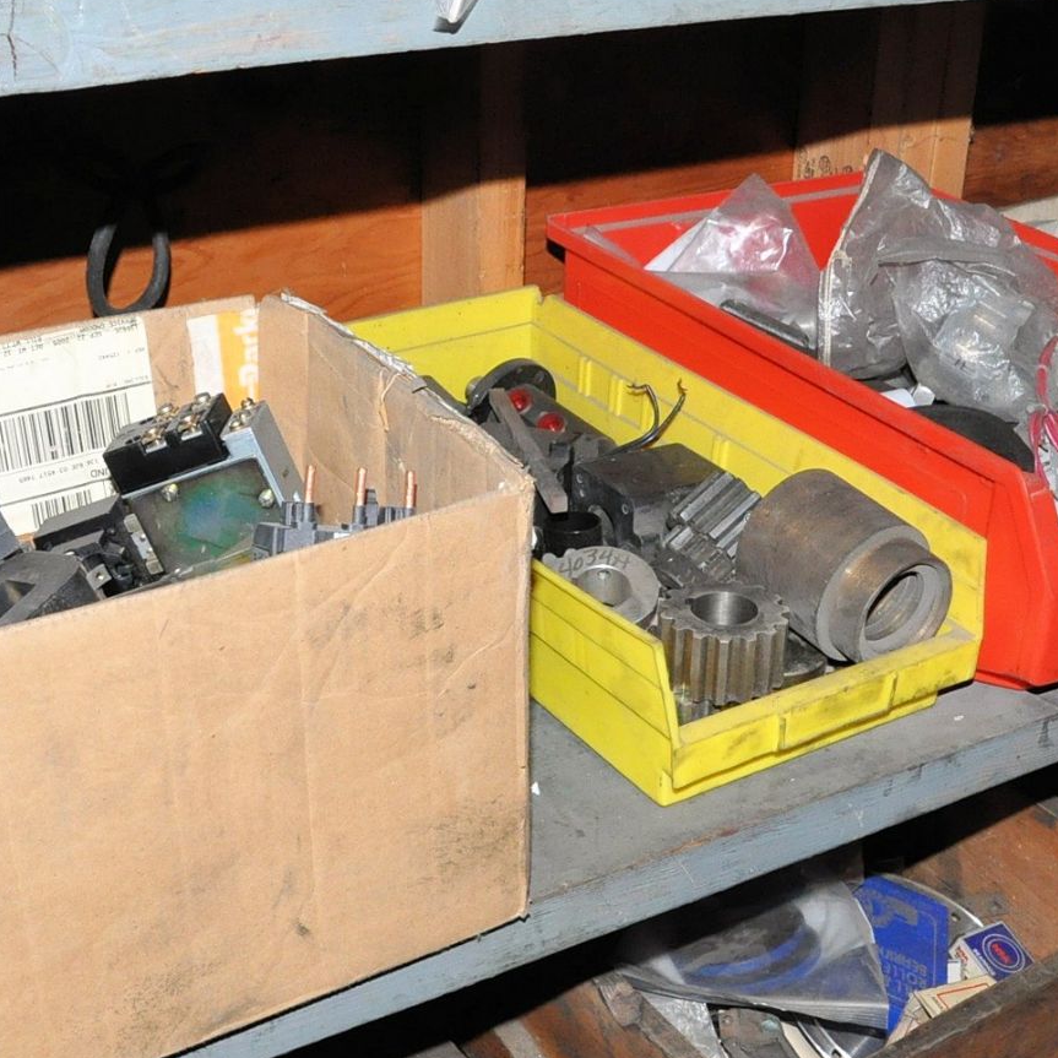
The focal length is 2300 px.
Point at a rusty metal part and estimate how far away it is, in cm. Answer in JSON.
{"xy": [845, 568], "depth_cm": 111.8}
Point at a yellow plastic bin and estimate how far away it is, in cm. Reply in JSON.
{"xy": [625, 655], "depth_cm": 108.0}
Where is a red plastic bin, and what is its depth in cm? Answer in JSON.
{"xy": [967, 476], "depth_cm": 115.2}
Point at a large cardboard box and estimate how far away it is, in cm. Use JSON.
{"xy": [87, 731], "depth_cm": 86.0}
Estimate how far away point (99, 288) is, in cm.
132.8
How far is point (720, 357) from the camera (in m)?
1.30
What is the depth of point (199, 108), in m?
1.36
